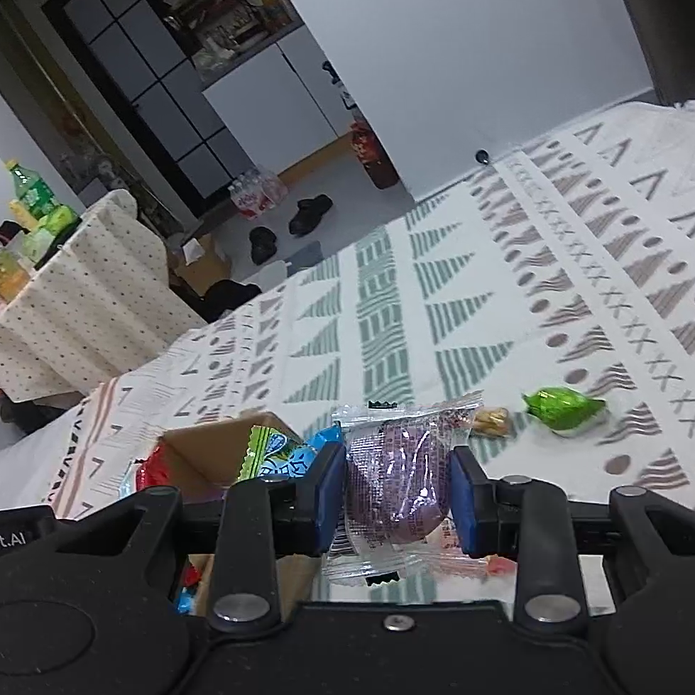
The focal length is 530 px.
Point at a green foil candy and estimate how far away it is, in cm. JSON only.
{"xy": [561, 407], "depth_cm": 33.6}
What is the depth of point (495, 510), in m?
0.095
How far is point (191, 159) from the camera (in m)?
3.222
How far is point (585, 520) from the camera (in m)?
0.087
